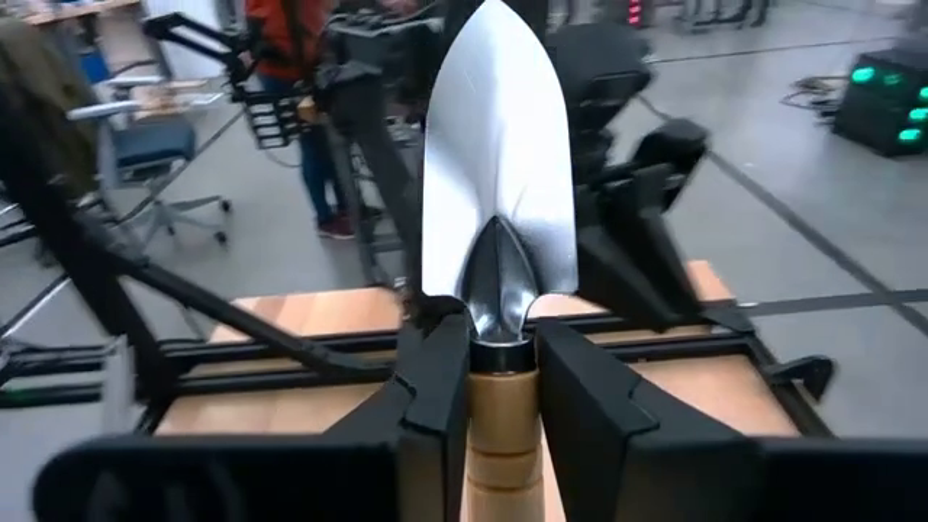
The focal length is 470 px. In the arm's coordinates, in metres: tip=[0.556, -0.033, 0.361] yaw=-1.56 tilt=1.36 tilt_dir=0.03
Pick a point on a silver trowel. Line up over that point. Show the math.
Silver trowel: at (498, 173)
Going straight down, the gripper lands at: (507, 340)
Gap right in the picture ≈ 0.000 m
Gap up in the picture ≈ 0.016 m
Picture right, in the arm's axes = (cos(yaw), sin(yaw)) = (cos(-1.56), sin(-1.56)) = (0.011, -1.000)
Picture up, in the arm's axes = (-sin(yaw), cos(yaw)) = (1.000, 0.011)
Move = gap right · picture right + gap up · picture up = 0.000 · (0.011, -1.000) + 0.016 · (1.000, 0.011) = (0.016, 0.000) m
Goal = tip + move = (0.556, -0.033) + (0.016, 0.000) = (0.572, -0.033) m
Distance to move = √(0.016² + 0.000²) = 0.016 m
Lined up to begin with (within 0.02 m)? 0.016 < 0.02, so yes
